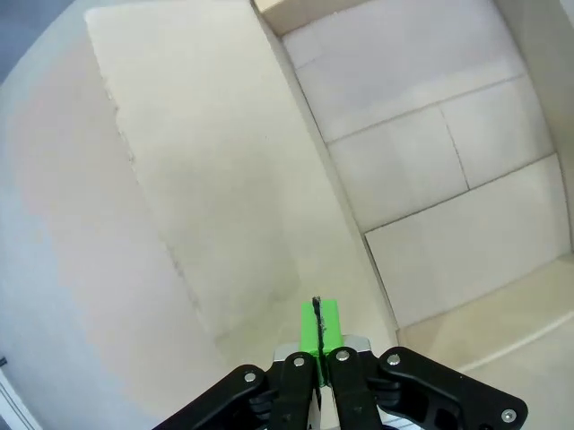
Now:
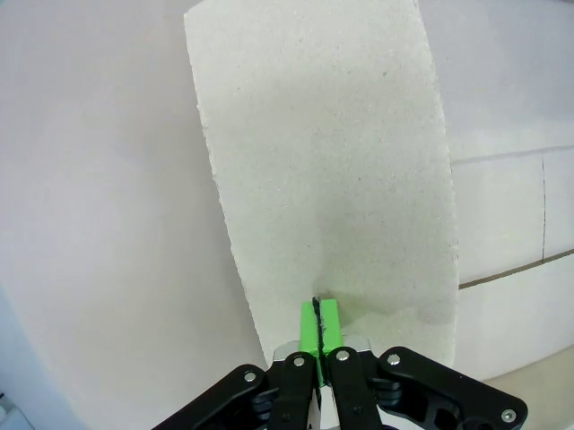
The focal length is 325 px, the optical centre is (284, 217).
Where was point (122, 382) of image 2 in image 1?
[166, 354]
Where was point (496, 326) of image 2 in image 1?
[443, 251]
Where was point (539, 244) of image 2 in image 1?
[458, 175]
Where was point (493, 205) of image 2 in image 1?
[404, 153]
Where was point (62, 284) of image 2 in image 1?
[114, 278]
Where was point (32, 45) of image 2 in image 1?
[71, 109]
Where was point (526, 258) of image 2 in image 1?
[450, 189]
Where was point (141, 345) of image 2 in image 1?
[177, 314]
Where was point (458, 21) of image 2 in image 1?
[345, 33]
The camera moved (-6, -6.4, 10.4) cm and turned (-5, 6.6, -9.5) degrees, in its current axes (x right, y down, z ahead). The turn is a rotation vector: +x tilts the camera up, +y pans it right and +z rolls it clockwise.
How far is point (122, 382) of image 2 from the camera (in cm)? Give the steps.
In image 1: (166, 354)
Lens distortion: too large to triangulate
Estimated depth ≈ 31.1 cm
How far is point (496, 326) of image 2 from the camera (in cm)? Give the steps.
In image 1: (443, 251)
Lens distortion: too large to triangulate
Estimated depth ≈ 23.0 cm
